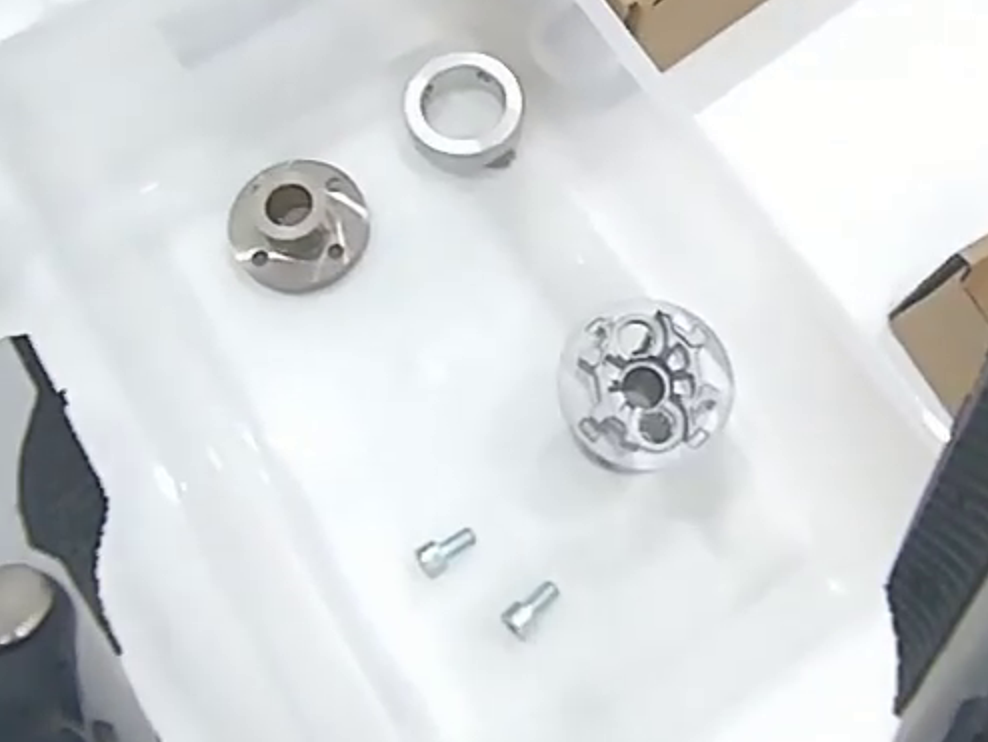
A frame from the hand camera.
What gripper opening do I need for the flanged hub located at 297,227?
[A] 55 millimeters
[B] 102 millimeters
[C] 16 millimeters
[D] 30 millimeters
A

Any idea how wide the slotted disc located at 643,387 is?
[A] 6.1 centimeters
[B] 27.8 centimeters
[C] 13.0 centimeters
A

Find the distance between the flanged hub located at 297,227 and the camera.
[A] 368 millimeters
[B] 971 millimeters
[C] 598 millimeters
A

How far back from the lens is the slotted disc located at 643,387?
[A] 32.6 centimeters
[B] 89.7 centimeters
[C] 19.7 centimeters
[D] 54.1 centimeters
A

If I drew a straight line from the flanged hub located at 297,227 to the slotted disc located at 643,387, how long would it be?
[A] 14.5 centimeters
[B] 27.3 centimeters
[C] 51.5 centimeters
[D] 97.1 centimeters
A

